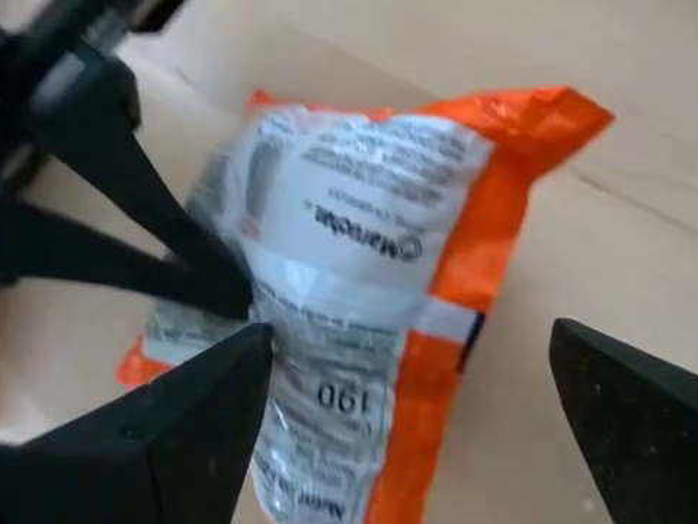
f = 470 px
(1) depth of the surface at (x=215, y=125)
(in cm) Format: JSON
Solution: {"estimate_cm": 20.1}
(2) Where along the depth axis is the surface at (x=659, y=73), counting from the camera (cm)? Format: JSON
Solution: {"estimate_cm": 14.8}
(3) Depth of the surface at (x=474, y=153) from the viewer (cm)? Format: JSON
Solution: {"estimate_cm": 9.5}
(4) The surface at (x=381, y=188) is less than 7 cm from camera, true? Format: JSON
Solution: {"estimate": false}
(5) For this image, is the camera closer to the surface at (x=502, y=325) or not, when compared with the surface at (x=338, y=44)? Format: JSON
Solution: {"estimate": true}
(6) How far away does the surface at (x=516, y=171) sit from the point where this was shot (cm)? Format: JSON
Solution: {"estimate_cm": 9.7}
